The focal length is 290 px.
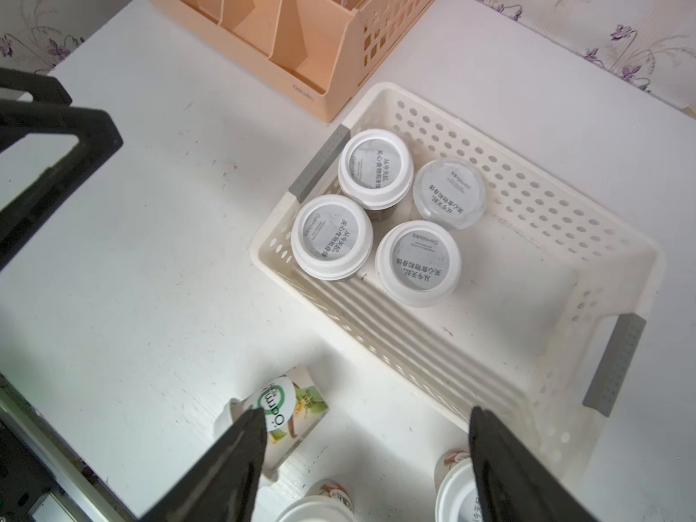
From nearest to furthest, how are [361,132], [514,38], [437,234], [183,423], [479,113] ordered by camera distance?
[437,234] < [361,132] < [183,423] < [479,113] < [514,38]

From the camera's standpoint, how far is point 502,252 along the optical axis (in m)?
0.32

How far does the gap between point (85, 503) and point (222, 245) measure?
252mm

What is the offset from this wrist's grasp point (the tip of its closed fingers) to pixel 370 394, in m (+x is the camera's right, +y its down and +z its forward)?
(0.019, 0.075, 0.199)

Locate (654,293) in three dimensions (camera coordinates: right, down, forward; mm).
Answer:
(252, 25, 228)

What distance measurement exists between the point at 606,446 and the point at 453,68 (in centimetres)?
44.5

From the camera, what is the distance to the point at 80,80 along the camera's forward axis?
41.0 cm

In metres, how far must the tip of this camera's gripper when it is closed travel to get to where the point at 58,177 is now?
0.15

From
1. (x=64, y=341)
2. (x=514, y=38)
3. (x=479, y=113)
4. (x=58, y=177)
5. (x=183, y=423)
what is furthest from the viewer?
(x=514, y=38)

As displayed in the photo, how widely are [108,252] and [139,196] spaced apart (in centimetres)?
6.8

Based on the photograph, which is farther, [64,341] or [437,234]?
[64,341]

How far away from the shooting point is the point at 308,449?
0.28 meters

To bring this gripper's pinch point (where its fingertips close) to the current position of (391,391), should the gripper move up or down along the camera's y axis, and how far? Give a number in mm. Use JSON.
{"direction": "down", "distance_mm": 73}

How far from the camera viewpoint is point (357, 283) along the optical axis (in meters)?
0.32

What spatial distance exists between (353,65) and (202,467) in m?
0.38

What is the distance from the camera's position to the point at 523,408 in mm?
273

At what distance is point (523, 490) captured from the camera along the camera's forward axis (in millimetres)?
64

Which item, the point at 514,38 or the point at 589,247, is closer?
the point at 589,247

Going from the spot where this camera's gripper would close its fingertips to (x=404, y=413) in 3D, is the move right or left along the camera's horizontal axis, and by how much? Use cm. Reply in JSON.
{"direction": "right", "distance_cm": 5.1}

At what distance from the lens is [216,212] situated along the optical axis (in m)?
0.35

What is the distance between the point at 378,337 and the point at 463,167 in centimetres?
18.4

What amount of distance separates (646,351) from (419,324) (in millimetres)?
240

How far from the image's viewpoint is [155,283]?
33.4cm

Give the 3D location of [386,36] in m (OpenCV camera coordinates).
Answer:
(0.049, -0.267, 0.370)

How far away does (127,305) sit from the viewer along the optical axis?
329mm

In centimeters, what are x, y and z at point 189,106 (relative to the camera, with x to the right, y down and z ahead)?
(-20.5, -18.8, 39.2)

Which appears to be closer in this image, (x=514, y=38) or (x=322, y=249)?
(x=322, y=249)
